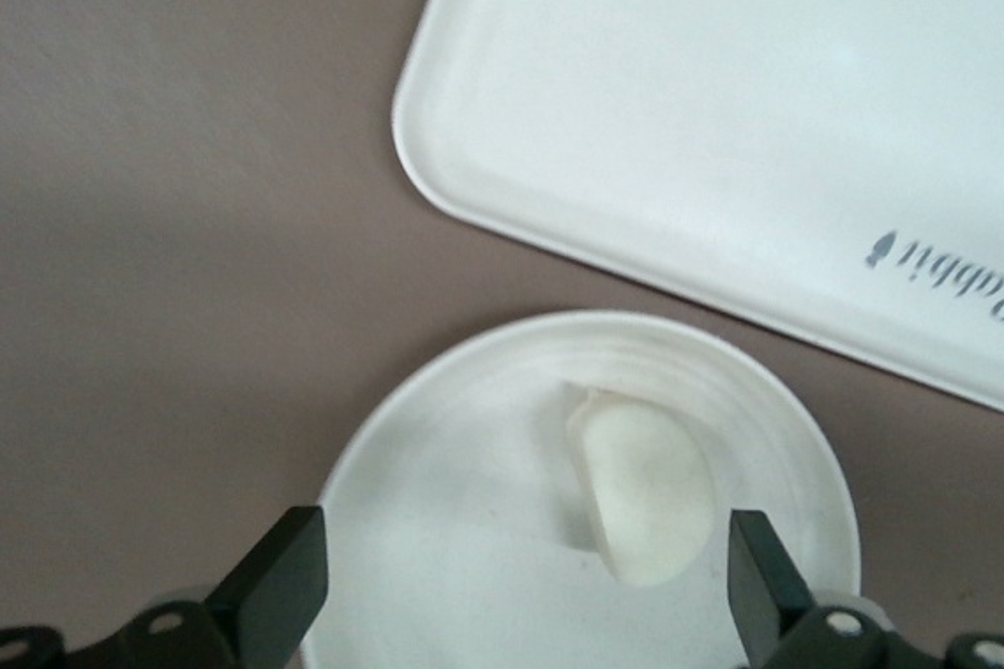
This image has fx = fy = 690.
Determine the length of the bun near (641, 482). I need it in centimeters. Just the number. 6.2
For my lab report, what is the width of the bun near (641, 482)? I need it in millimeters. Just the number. 42
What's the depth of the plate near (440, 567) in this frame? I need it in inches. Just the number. 9.9
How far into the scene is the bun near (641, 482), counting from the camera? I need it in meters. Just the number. 0.223
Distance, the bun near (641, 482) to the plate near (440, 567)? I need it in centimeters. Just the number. 8.5
